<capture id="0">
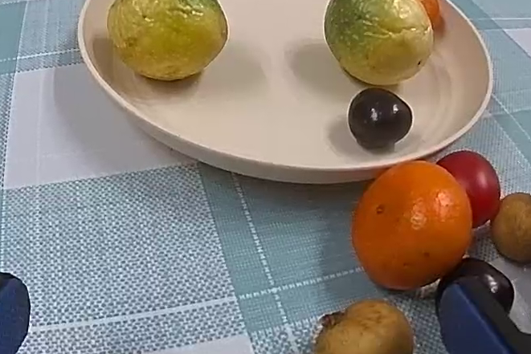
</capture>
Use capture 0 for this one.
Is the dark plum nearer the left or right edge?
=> right
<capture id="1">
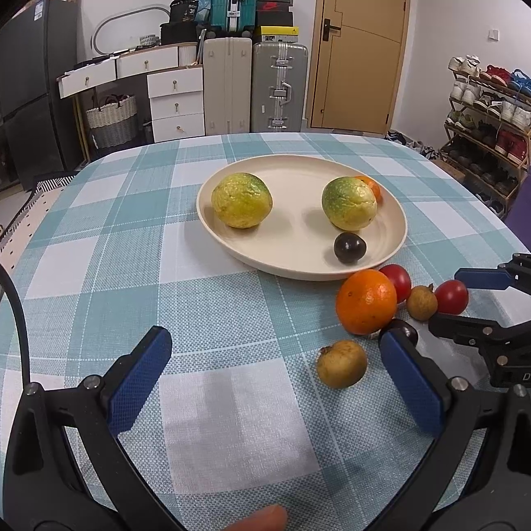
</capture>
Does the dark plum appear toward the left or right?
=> right
